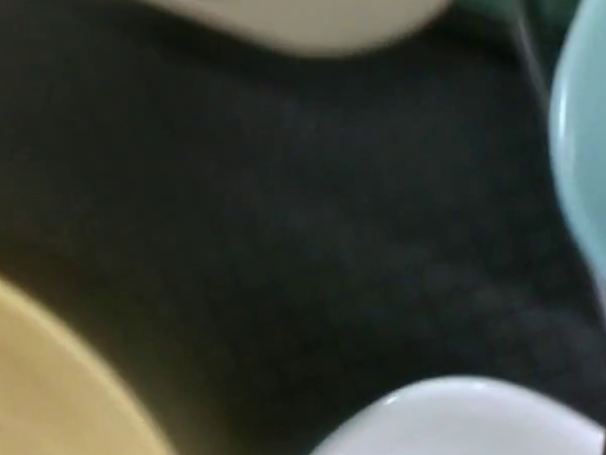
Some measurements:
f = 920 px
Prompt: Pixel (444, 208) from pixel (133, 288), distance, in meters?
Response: 0.098 m.

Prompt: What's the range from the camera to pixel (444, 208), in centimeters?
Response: 25.9 cm.

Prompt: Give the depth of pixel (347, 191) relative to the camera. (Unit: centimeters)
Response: 26.5 cm.

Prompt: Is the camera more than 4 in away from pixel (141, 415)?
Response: Yes.

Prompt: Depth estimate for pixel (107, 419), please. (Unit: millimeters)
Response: 236 mm.

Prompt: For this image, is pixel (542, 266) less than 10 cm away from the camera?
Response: No.

